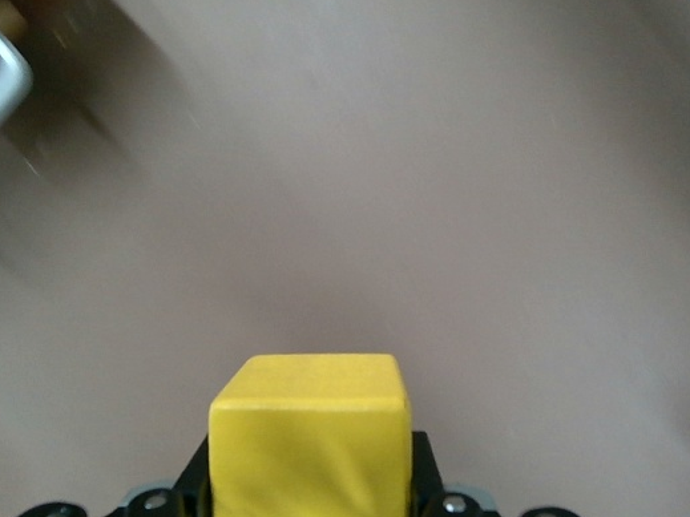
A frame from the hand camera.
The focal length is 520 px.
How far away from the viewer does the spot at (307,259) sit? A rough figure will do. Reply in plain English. Roughly 51 cm from the viewpoint.
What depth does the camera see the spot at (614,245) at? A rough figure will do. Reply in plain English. Roughly 50 cm from the viewpoint.
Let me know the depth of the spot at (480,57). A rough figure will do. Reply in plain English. The depth is 48 cm.
